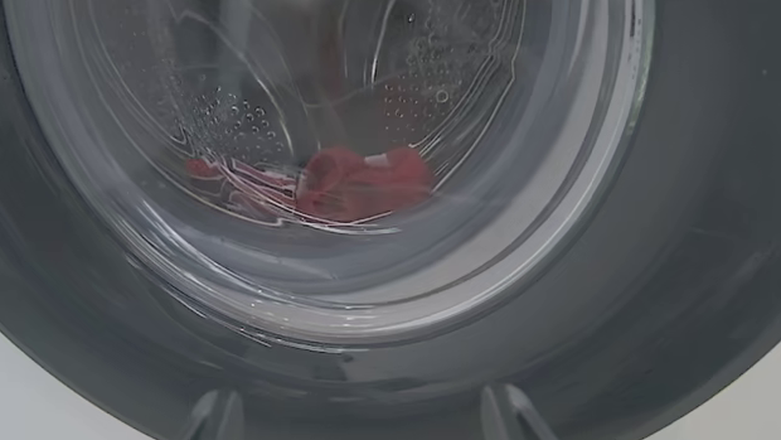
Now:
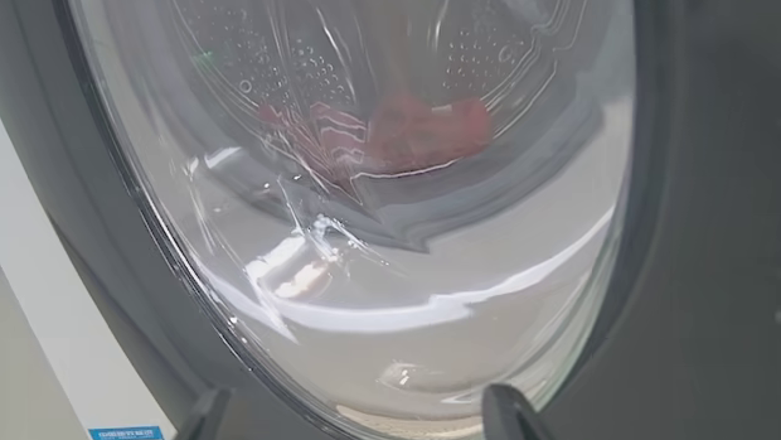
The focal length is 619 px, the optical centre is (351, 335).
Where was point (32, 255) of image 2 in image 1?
out of view
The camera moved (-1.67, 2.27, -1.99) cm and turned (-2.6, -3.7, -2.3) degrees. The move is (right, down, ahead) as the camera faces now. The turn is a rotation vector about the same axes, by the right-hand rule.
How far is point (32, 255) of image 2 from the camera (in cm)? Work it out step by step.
Match in image 1: out of view, so can't triangulate
Depth ~ 43.3 cm
